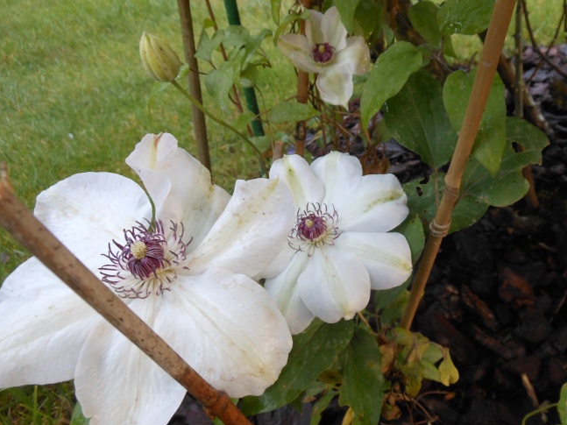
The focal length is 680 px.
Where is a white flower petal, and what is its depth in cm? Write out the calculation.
Pixel: (227, 330)
Opposite edges: (174, 288), (278, 374)
Size in pixels = √((278 − 174)² + (374 − 288)²) = 135 px
Actual size ≈ 6.4 cm
Depth = focal length × actual size ÷ size in pixels = 680 × 6.4 ÷ 135 = 32.2 cm
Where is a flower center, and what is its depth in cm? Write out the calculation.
Pixel: (145, 259)
Opposite edges: (109, 285), (183, 231)
Size in pixels = √((183 − 109)² + (285 − 231)²) = 92 px
Actual size ≈ 4.7 cm
Depth = focal length × actual size ÷ size in pixels = 680 × 4.7 ÷ 92 = 34.7 cm
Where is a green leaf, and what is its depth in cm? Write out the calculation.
Pixel: (303, 364)
Opposite edges: (245, 414), (350, 321)
Size in pixels = √((350 − 245)² + (414 − 321)²) = 140 px
Actual size ≈ 8.4 cm
Depth = focal length × actual size ÷ size in pixels = 680 × 8.4 ÷ 140 = 40.8 cm
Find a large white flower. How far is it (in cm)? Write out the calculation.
Pixel: (336, 239)
Opposite edges: (301, 330), (354, 157)
Size in pixels = √((354 − 301)² + (330 − 157)²) = 181 px
Actual size ≈ 10.8 cm
Depth = focal length × actual size ÷ size in pixels = 680 × 10.8 ÷ 181 = 40.6 cm
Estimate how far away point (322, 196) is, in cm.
43.3
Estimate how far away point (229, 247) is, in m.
0.351
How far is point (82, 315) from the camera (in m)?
0.332
